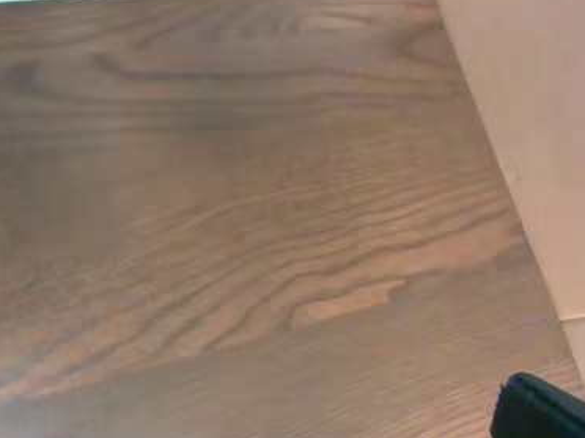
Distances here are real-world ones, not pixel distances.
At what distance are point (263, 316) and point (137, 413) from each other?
0.133m

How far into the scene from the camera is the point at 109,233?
0.420 metres

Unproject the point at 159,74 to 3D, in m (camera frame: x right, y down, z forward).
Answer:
(-0.127, -0.138, 0.478)

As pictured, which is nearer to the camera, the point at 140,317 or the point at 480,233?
the point at 140,317

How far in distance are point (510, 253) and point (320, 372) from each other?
0.799ft

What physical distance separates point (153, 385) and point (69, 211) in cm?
16.3

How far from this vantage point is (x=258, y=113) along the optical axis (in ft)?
1.646

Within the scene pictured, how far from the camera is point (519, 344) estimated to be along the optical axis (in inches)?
20.83

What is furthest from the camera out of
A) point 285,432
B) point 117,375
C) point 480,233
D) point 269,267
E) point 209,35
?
point 480,233

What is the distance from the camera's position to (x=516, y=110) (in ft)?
1.825

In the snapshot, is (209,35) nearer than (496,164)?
Yes

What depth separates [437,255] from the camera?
1.726 feet

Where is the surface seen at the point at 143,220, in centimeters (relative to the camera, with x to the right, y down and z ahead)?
(-13.0, 0.1, 43.3)

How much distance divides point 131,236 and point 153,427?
0.159 meters

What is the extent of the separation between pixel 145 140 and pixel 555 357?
45.1cm

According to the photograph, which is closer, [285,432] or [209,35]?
[285,432]

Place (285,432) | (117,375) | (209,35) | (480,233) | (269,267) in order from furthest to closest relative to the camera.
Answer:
1. (480,233)
2. (209,35)
3. (269,267)
4. (285,432)
5. (117,375)

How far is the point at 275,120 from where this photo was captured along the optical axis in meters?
0.507

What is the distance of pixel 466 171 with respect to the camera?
56.7cm

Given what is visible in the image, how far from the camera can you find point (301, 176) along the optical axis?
498mm

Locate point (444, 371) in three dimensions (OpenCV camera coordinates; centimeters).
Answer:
(13.8, 14.1, 49.2)

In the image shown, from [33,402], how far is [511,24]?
0.561m

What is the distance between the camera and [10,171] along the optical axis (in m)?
0.405
